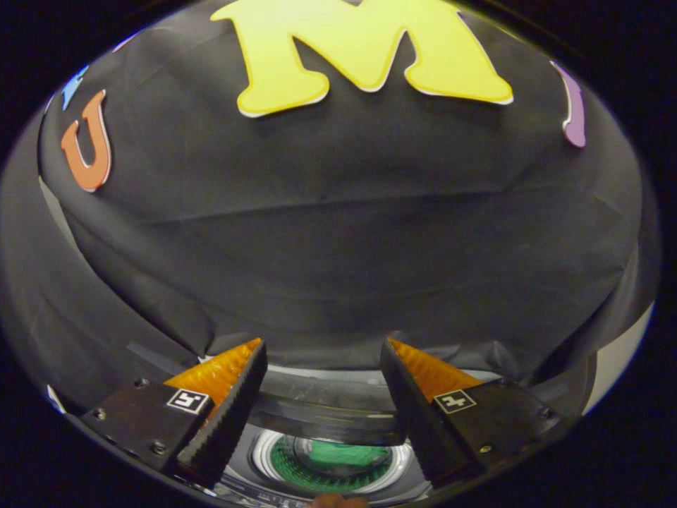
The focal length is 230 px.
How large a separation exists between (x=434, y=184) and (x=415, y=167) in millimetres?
42

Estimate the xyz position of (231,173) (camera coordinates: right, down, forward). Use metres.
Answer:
(-0.165, -0.146, 0.305)

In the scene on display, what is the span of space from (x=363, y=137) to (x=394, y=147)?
0.043 metres

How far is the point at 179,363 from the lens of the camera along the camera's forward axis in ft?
2.546

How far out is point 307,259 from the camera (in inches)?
17.52

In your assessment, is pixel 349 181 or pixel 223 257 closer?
pixel 349 181

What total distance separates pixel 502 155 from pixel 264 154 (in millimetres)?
348

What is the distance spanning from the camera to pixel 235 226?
0.392 meters

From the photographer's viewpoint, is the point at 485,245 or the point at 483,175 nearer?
the point at 483,175

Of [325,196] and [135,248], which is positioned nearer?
[325,196]

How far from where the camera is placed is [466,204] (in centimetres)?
31.2

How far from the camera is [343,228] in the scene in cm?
37.7

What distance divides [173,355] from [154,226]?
31.36 inches

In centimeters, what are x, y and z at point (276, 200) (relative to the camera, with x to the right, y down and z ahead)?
(-9.7, -9.7, 34.2)

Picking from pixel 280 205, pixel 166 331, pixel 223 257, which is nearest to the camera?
pixel 280 205

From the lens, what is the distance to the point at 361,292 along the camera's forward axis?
518mm

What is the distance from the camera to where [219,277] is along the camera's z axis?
0.538 meters

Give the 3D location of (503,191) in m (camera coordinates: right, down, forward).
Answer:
(0.269, -0.116, 0.280)

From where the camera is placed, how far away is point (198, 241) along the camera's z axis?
0.437 metres

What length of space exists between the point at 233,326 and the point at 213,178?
28.21 inches

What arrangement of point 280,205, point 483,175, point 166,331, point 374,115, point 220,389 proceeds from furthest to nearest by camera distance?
point 166,331 > point 280,205 > point 483,175 > point 374,115 > point 220,389

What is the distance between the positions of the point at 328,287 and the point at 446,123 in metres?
0.438

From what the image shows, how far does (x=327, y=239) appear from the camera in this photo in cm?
39.9
